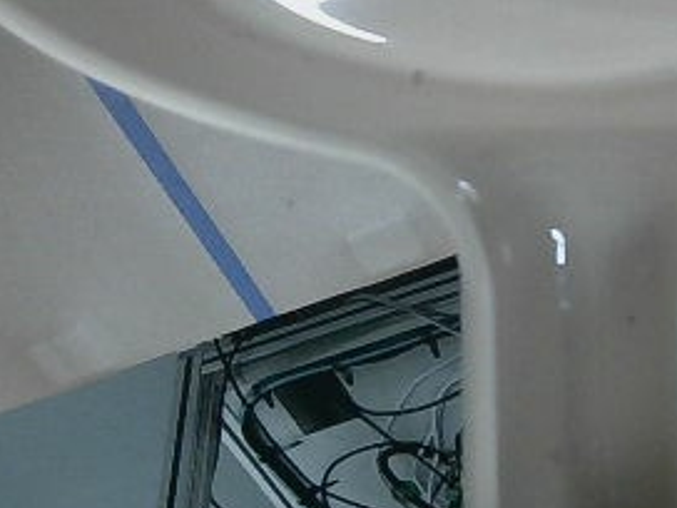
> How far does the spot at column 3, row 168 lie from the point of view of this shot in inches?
19.2in
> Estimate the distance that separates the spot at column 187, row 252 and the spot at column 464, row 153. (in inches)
14.9in
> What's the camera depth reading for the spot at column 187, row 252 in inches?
20.3in
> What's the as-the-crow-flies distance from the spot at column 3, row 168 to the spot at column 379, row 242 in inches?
6.1in
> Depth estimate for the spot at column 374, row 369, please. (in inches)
59.6in
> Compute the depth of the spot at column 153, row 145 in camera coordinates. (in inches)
19.0in
